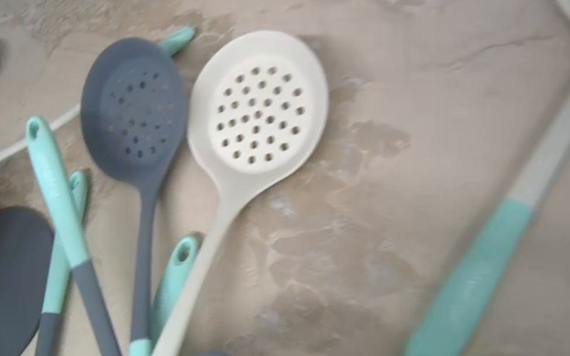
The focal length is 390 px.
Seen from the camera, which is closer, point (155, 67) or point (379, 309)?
point (379, 309)

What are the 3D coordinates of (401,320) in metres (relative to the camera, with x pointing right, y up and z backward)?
(0.061, -0.072, -0.222)

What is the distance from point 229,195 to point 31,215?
180 millimetres

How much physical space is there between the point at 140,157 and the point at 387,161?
0.591 ft

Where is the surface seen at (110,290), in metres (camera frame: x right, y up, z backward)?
(-0.126, -0.076, -0.263)

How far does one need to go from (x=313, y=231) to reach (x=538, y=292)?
0.117m

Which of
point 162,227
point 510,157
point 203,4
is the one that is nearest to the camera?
point 510,157

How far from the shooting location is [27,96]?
388mm

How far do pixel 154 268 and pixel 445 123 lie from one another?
21.2 cm

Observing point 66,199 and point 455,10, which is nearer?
point 66,199

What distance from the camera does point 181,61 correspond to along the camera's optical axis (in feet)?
1.179

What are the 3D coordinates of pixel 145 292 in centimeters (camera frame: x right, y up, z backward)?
(-8.8, -6.7, -23.1)

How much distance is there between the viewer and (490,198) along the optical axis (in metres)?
0.246

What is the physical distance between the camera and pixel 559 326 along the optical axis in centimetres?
21.1

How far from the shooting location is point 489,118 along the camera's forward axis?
270 millimetres

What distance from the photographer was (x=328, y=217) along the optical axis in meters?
0.259

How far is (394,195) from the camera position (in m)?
0.257

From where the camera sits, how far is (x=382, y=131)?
281 mm

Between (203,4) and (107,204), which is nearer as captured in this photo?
(107,204)

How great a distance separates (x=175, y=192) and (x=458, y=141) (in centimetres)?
19.4

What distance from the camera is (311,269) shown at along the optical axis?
24.4 centimetres

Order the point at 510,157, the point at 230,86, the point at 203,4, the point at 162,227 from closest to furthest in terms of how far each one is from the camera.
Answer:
the point at 510,157 → the point at 162,227 → the point at 230,86 → the point at 203,4

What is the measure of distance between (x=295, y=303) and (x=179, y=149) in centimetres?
15.1
